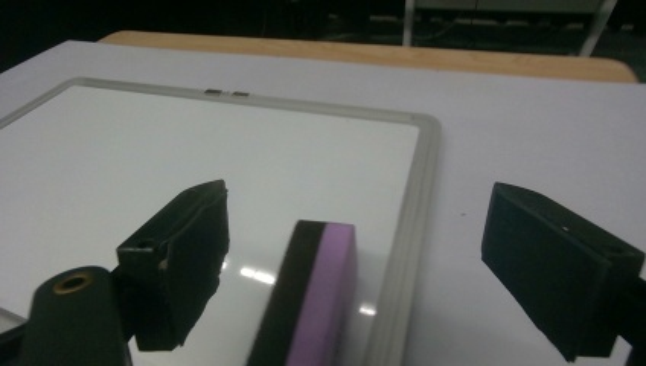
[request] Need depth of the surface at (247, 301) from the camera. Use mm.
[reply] ~190 millimeters
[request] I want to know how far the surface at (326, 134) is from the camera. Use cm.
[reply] ~28.8 centimeters
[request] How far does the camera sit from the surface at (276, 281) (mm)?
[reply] ~142 millimeters
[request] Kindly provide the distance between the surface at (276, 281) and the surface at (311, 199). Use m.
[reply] ~0.102 meters
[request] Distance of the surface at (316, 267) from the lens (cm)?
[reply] ~14.3 centimeters
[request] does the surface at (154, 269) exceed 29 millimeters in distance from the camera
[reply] yep
